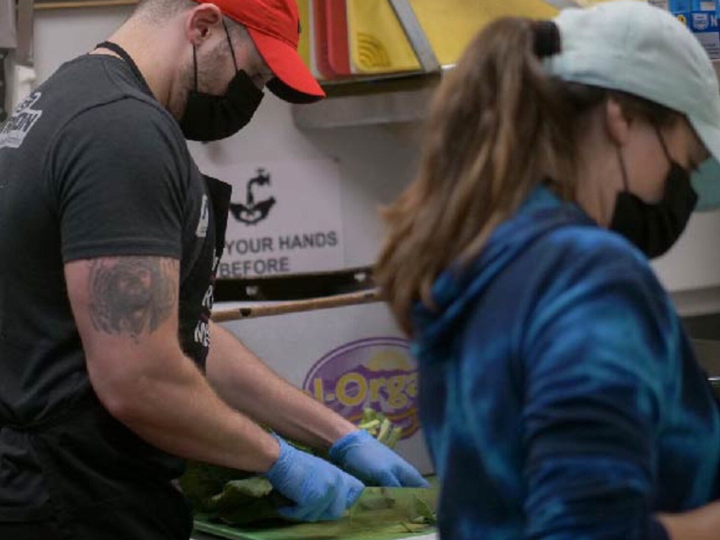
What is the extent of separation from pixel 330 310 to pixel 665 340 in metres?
1.64

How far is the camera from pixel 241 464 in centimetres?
227

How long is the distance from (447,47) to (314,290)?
0.57m

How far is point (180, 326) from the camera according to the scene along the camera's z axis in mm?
2154

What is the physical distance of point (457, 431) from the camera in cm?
135

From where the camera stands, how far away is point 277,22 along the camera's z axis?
232 centimetres

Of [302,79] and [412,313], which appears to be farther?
[302,79]

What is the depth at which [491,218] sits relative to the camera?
1.34m

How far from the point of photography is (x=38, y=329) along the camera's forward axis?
2.06 meters

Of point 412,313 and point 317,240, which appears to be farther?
point 317,240

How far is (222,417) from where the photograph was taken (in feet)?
7.08

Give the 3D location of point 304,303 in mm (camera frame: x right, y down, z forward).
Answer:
(-104, 62, 2883)

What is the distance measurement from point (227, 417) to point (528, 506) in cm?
98

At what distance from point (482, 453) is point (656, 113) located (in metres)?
0.35

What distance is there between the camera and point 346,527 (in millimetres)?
2441

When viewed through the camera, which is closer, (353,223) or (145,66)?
(145,66)

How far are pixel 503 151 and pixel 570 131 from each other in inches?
3.0

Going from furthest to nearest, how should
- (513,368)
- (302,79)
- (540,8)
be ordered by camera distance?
(540,8) > (302,79) > (513,368)

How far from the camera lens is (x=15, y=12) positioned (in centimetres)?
290

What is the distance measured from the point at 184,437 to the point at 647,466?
3.24 ft

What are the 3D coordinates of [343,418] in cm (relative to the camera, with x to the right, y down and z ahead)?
(-3, 26, 271)

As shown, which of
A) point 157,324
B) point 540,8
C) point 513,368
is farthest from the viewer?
point 540,8

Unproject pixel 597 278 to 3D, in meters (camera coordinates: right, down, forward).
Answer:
(0.19, 0.01, 1.26)
